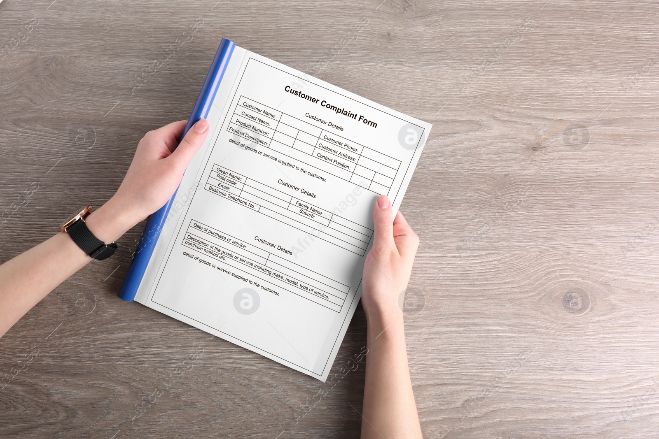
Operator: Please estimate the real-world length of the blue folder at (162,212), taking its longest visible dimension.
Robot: 301 millimetres.
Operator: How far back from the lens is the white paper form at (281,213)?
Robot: 477 millimetres.
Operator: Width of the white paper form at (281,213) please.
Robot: 212 millimetres.
